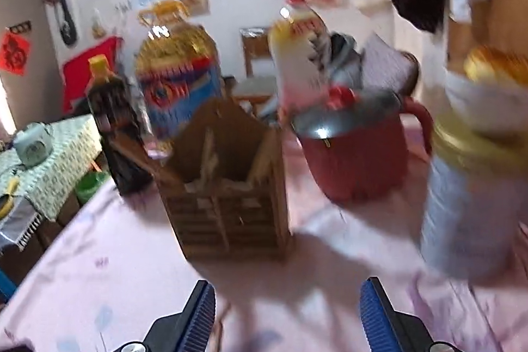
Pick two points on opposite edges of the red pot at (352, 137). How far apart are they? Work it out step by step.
Real size ≈ 17.1 cm
Edges: (336, 87), (396, 187)
Apparent size = √((396 - 336)² + (187 - 87)²) = 117 px
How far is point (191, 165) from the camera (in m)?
0.412
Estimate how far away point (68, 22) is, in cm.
224.3
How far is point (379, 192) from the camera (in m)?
0.479
